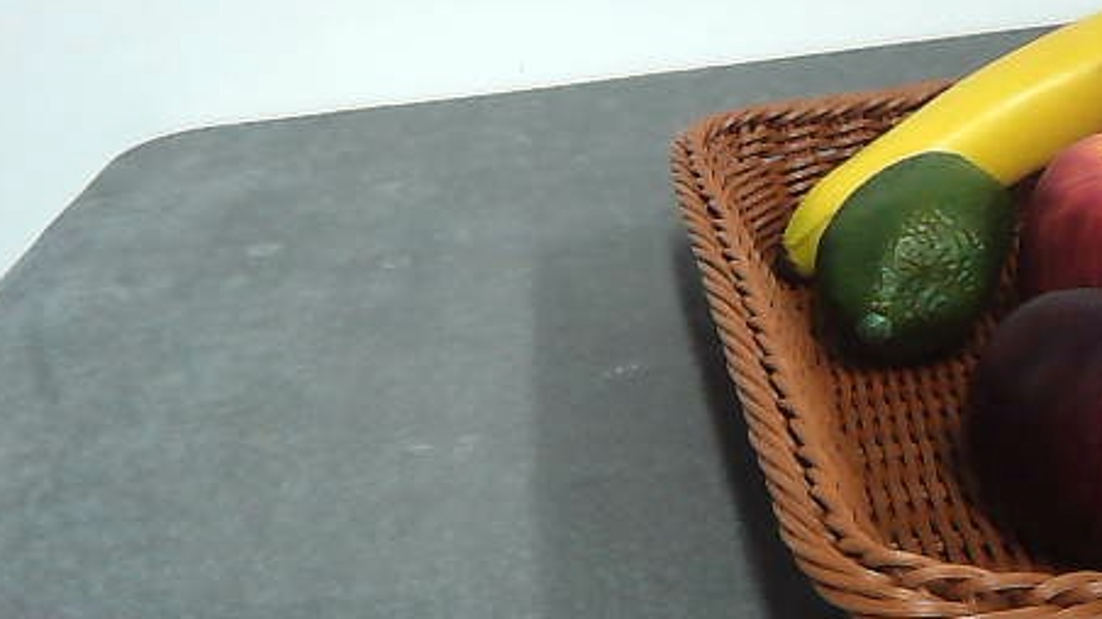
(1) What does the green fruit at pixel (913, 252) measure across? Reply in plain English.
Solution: Best guess: 5.4 cm.
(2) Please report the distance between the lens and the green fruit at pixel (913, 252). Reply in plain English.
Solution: The camera is 33.5 cm from the green fruit at pixel (913, 252).
